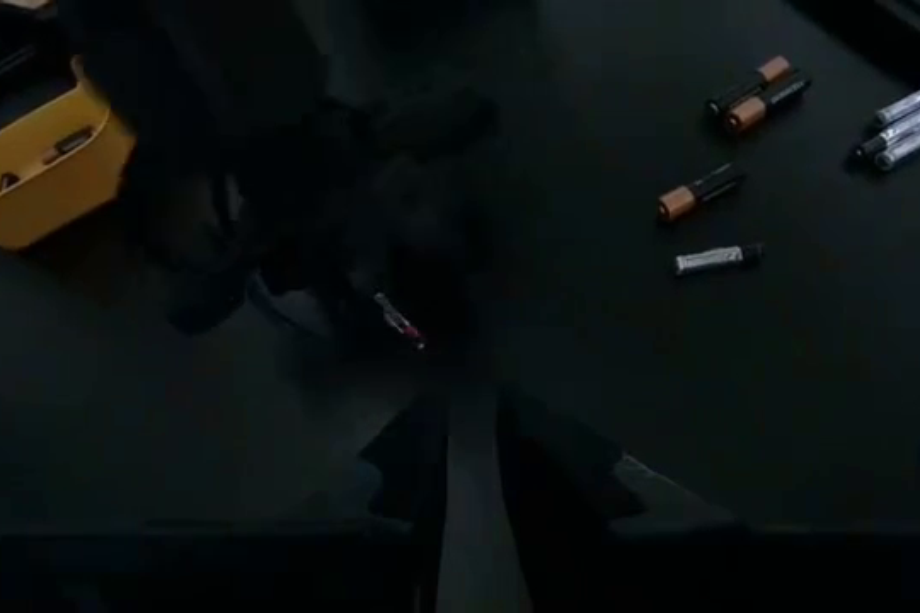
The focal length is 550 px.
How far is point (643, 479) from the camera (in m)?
0.066
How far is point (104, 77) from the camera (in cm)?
15.2
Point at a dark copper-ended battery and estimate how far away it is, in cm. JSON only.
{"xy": [692, 194], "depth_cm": 30.0}
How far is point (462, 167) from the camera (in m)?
0.360
